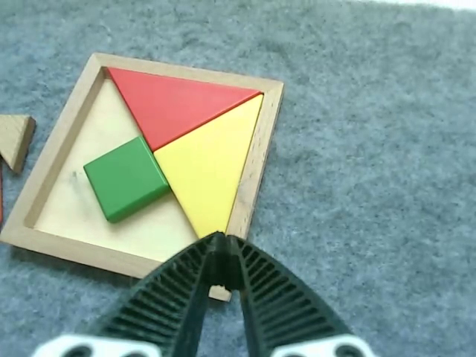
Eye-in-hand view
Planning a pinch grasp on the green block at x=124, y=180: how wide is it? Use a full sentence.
The physical width of the green block at x=124, y=180 comes out to 3.4 cm.

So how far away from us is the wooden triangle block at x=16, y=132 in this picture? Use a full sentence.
The range from the camera to the wooden triangle block at x=16, y=132 is 18.9 cm.

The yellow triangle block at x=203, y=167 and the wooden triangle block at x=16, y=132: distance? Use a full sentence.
Measured in 3D, the distance from the yellow triangle block at x=203, y=167 to the wooden triangle block at x=16, y=132 is 11.1 cm.

